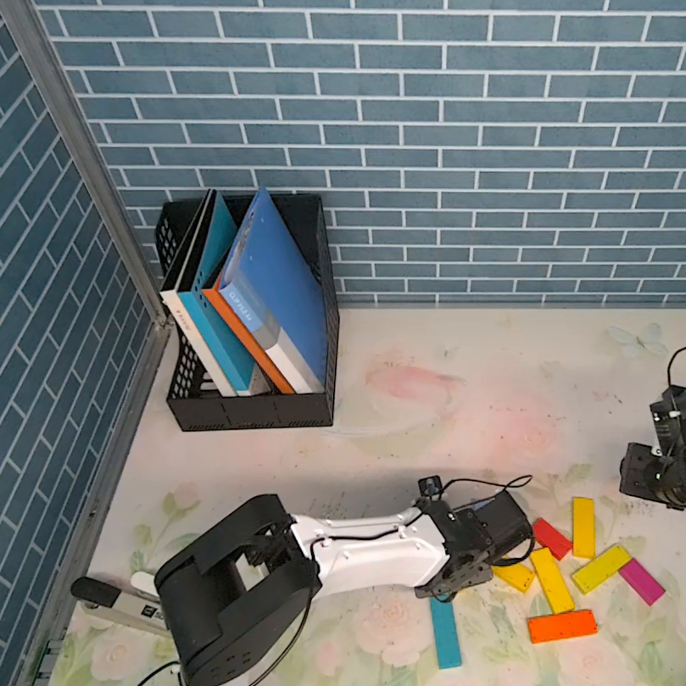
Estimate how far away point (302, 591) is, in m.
0.454
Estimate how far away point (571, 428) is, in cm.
106.7
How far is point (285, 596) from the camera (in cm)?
45.3
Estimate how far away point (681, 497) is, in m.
0.639
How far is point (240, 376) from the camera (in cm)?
95.6
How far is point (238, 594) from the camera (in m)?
0.491
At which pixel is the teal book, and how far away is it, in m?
(220, 342), 0.893 m
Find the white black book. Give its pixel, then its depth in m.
(210, 365), 0.933 m
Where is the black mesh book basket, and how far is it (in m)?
(201, 403), 0.996 m
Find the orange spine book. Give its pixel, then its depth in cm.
(262, 361), 94.4 cm
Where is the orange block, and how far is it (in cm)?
(554, 627), 85.0 cm
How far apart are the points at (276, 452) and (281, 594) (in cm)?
59.5
